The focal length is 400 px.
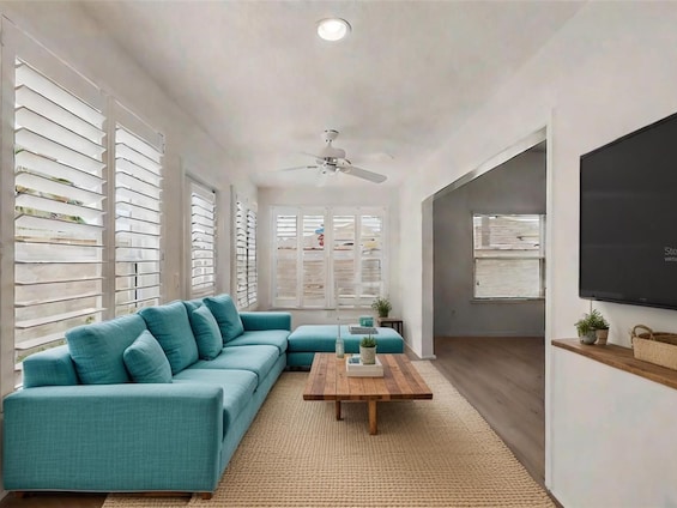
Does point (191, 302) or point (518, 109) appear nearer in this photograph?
point (518, 109)

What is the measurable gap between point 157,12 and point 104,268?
4.98ft

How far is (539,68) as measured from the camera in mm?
2503

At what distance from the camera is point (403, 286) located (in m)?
6.72

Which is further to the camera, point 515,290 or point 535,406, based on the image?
point 515,290

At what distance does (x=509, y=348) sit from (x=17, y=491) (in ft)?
18.9

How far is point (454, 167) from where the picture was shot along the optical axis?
4.10 m

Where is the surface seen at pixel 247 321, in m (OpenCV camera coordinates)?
(-1.11, 0.82, 4.79)

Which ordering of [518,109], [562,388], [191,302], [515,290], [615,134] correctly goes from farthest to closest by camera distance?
1. [515,290]
2. [191,302]
3. [518,109]
4. [562,388]
5. [615,134]

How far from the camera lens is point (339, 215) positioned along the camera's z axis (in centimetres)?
712

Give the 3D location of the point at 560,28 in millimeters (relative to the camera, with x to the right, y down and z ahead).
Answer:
(1232, -1259, 2274)

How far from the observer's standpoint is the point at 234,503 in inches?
80.0

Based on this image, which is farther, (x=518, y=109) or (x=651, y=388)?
(x=518, y=109)

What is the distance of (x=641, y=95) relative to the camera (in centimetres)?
167

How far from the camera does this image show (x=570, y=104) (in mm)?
2121

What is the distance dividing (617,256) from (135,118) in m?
3.00

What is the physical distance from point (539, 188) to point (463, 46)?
5.09 meters

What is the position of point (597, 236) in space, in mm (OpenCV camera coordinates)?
(1170, -79, 1856)

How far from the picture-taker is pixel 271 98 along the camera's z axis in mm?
3287

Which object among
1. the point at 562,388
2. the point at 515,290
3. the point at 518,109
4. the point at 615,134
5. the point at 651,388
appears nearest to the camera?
the point at 651,388

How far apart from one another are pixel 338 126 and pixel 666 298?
3084 mm

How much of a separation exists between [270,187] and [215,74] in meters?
4.22

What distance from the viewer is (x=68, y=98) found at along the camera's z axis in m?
2.14
